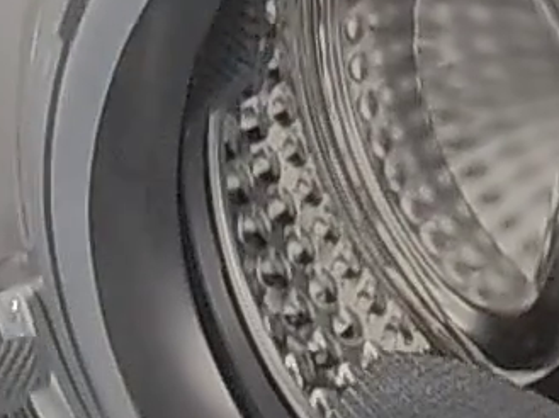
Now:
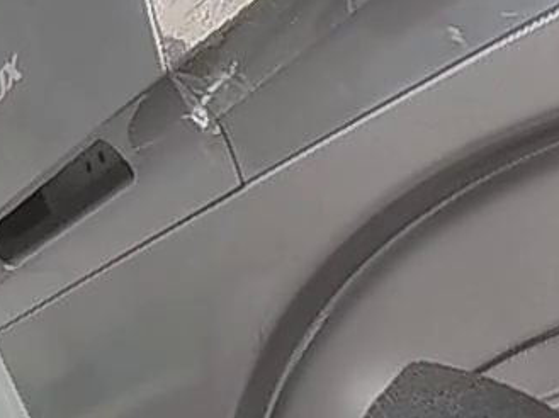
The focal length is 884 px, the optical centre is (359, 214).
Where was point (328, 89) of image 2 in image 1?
out of view
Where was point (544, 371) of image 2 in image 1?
out of view
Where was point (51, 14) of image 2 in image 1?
out of view
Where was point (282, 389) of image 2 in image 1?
out of view
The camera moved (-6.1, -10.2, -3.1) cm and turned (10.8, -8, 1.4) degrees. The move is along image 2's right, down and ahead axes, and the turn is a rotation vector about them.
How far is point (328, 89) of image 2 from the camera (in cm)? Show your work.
Same point in image 1: out of view, so can't triangulate
Depth by eye ≈ 23.0 cm
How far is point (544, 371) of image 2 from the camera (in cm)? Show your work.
Same point in image 1: out of view, so can't triangulate
Depth by eye ≈ 23.2 cm
